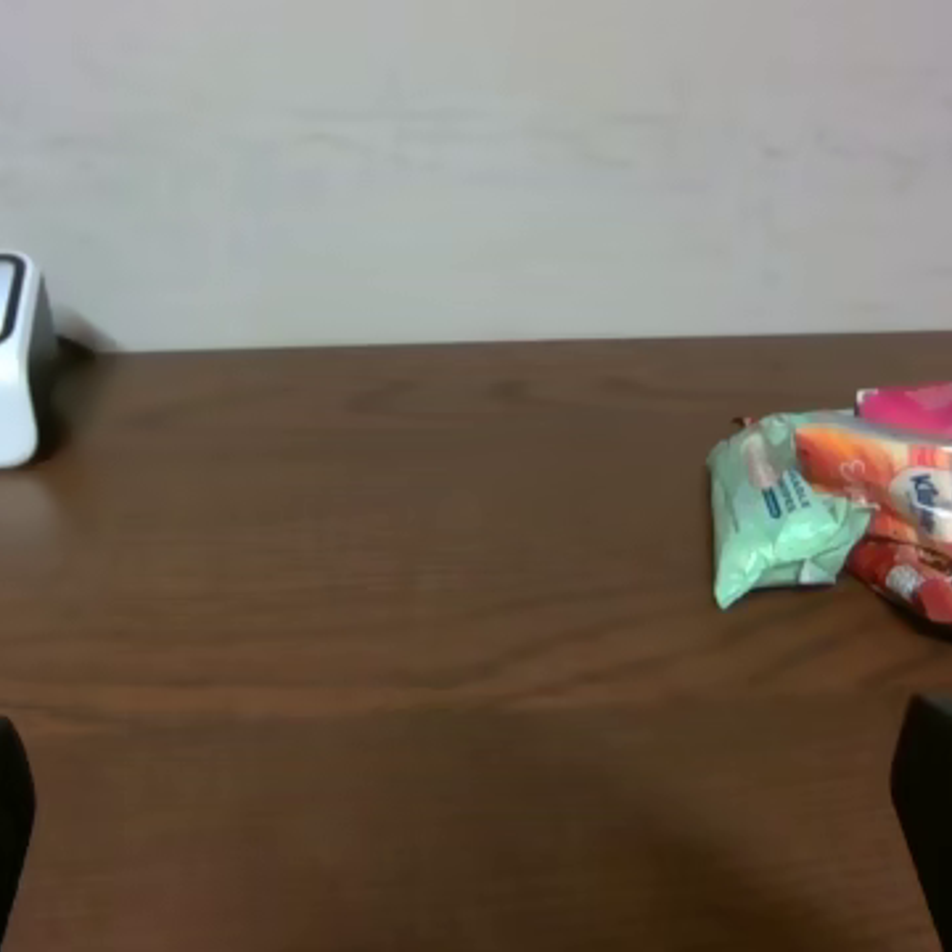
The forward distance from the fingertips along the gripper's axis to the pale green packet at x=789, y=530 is 256 mm.
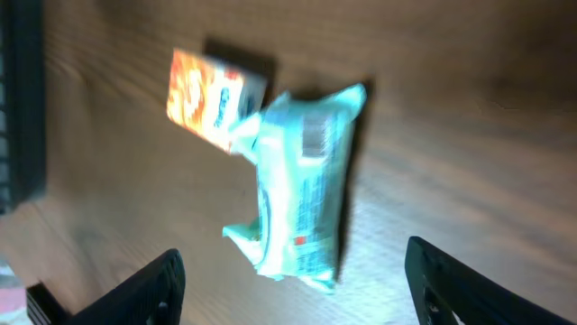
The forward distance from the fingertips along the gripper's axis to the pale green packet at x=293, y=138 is 73 mm.
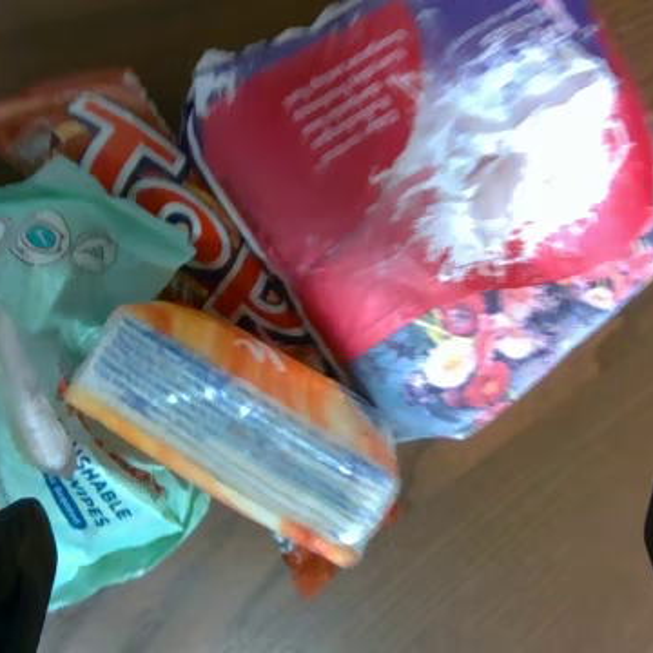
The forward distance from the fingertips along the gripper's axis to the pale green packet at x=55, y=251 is 60 mm.
